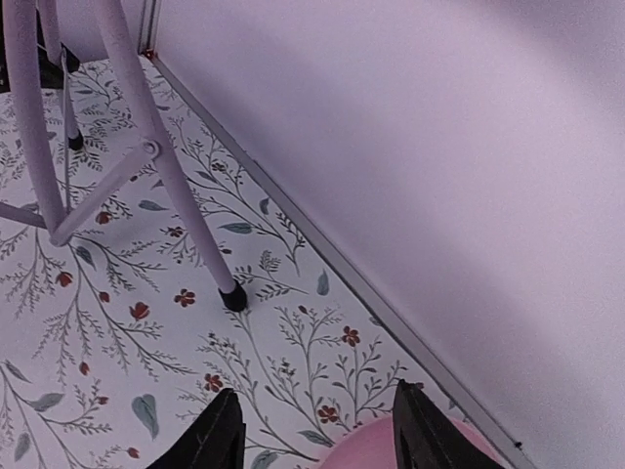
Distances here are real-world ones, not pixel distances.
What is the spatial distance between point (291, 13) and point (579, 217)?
0.330 meters

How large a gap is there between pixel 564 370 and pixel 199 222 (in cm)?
31.5

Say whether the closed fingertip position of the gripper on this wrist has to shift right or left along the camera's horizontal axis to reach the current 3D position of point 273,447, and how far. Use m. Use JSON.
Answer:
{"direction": "left", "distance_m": 0.030}

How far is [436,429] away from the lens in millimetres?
65

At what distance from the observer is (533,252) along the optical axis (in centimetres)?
21.7

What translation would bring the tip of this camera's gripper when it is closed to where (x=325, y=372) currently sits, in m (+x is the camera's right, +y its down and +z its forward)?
(0.008, 0.061, 0.159)

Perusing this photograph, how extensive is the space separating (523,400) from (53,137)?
60.0cm

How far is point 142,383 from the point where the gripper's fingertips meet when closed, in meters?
0.170

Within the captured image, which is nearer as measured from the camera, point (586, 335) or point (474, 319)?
point (586, 335)

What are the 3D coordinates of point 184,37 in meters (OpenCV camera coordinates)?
(-0.219, -0.328, 0.466)

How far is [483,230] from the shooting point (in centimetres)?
24.3

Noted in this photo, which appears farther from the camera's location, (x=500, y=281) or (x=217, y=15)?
(x=217, y=15)

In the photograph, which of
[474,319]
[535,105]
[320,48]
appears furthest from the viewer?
[320,48]

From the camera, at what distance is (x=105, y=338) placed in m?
0.207

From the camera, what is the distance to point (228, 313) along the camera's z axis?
26.0 cm

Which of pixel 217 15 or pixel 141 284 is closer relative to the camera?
pixel 141 284

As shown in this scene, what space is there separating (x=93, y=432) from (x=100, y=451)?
0.047 ft

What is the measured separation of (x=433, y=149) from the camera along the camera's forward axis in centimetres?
25.3

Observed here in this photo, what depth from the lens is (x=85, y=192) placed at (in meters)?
0.283

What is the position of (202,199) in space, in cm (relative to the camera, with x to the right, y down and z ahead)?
(-11.5, -3.4, 33.1)

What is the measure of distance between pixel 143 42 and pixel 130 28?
42 millimetres

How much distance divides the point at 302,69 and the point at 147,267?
246mm

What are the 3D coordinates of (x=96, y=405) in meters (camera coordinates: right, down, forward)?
(-0.150, 0.118, 0.173)

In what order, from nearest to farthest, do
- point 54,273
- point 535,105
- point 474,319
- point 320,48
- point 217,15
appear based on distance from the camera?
1. point 535,105
2. point 54,273
3. point 474,319
4. point 320,48
5. point 217,15

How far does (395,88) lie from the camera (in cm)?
25.6

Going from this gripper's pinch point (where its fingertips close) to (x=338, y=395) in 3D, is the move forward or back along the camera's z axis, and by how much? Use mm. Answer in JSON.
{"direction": "forward", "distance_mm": 149}

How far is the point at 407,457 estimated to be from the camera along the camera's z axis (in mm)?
80
